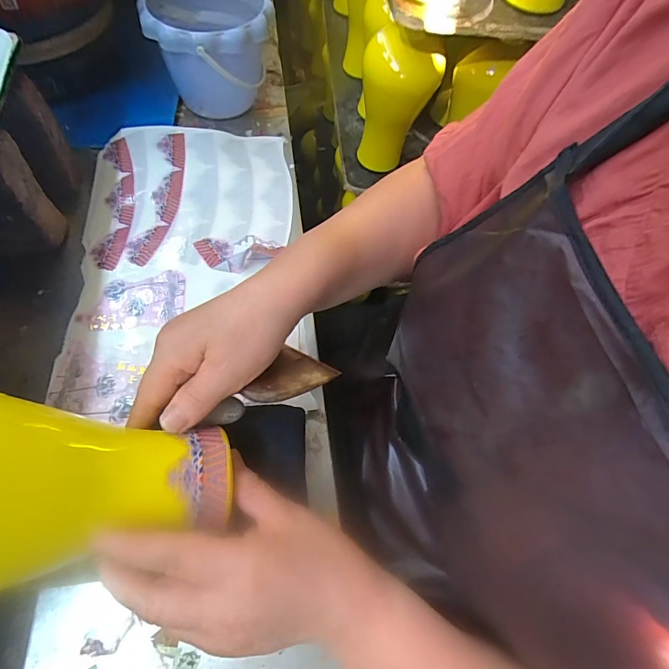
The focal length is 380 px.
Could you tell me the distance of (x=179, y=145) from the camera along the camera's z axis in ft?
1.624

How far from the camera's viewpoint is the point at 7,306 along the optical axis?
371 mm

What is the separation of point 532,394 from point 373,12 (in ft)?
2.121

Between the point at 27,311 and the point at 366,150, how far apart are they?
0.501 m

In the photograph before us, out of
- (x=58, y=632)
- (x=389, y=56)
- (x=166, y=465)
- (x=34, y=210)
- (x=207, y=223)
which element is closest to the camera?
(x=166, y=465)

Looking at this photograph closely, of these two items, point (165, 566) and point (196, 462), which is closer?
point (165, 566)

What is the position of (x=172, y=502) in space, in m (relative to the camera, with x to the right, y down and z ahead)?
(-0.092, 0.095, 0.203)

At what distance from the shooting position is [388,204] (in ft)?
1.038

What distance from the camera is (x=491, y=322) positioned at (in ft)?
0.684

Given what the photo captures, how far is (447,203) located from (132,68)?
532mm

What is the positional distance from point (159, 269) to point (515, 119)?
1.141ft

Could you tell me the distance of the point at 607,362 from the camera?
16.9 centimetres

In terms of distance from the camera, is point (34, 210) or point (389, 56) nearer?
point (34, 210)

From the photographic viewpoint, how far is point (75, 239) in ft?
1.381

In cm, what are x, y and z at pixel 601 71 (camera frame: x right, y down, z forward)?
(12.1, -11.9, 19.4)

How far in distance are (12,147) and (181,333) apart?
287 millimetres

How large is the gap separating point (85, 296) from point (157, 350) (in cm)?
22.8

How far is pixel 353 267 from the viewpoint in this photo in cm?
28.4

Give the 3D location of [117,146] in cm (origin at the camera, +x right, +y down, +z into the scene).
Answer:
(-28.4, -24.3, 49.0)

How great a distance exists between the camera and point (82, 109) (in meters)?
0.507

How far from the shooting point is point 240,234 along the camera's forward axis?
1.473ft

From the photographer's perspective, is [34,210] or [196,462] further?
[34,210]

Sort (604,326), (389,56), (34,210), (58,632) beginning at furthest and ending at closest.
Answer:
(389,56)
(34,210)
(58,632)
(604,326)
